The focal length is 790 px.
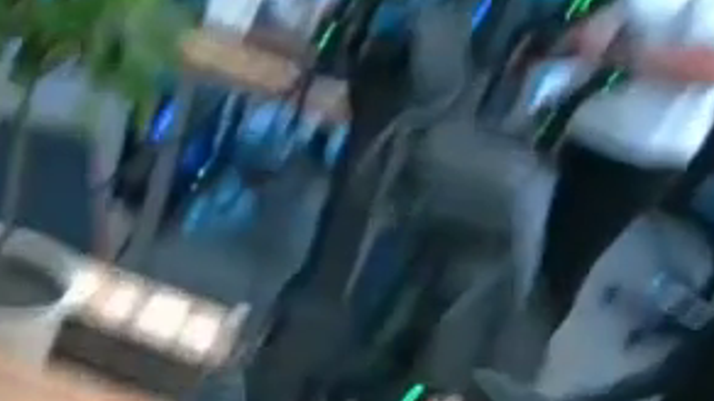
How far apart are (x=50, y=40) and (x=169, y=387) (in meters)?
0.406

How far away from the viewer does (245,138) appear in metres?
3.533

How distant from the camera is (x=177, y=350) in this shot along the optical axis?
0.899m

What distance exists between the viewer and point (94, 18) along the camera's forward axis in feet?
1.927

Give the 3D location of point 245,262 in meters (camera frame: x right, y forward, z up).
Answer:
(-0.455, 3.162, -0.254)

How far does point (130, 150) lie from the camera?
326.4cm

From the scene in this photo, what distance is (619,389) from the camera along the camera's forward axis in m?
0.847

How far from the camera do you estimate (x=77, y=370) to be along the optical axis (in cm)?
78.9

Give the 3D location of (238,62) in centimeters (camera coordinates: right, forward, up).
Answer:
(-36.5, 241.5, 41.4)

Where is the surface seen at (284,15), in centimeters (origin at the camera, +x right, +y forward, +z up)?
(-24.7, 266.5, 60.5)

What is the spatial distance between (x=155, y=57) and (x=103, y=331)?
382mm

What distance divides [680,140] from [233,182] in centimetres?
186.5

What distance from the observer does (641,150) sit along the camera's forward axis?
2.404m

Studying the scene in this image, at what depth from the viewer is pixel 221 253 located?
3.177m

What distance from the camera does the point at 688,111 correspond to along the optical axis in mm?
2368

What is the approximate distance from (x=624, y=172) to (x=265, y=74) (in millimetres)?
1120
